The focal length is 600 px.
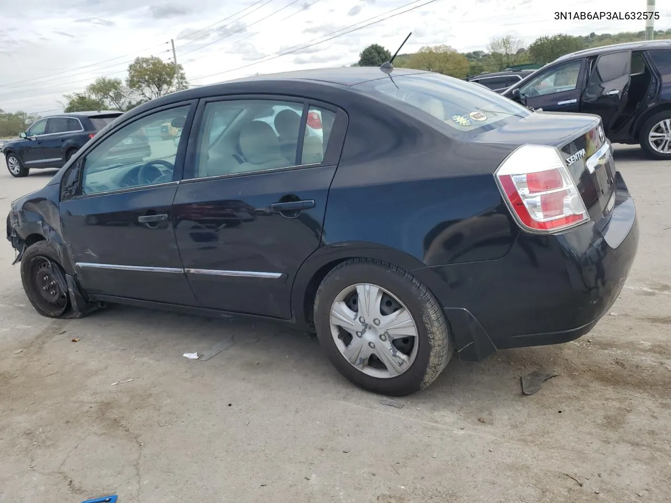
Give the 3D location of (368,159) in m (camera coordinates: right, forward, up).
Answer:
(0.17, 2.99, 0.46)

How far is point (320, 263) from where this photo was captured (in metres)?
3.13

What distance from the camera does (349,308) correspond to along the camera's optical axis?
313 centimetres

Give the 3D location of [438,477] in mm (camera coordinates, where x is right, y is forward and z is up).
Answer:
(434, 2514, -951)

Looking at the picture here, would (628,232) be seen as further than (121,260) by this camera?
No

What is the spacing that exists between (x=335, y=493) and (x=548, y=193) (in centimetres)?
158

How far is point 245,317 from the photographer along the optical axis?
12.0 feet

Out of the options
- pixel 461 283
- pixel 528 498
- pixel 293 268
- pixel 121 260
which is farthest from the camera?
pixel 121 260

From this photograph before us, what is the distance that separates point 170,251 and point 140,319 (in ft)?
3.97

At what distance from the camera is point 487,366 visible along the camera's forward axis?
3420mm

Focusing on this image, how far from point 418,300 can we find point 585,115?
5.53 ft

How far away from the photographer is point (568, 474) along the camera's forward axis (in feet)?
8.04

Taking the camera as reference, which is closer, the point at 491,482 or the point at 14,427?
the point at 491,482

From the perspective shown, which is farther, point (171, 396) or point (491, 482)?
point (171, 396)

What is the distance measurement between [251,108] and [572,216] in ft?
6.18

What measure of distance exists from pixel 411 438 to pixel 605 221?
141 centimetres

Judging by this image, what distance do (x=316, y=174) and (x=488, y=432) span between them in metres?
1.53

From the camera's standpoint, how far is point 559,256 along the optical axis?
8.50ft

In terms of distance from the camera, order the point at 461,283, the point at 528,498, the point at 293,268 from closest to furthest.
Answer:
the point at 528,498 → the point at 461,283 → the point at 293,268

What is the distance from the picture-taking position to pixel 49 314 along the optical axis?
4.84 metres

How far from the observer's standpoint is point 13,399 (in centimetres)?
355

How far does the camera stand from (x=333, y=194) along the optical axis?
3.03m

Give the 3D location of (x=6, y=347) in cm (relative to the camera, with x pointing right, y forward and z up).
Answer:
(-241, 436, -70)
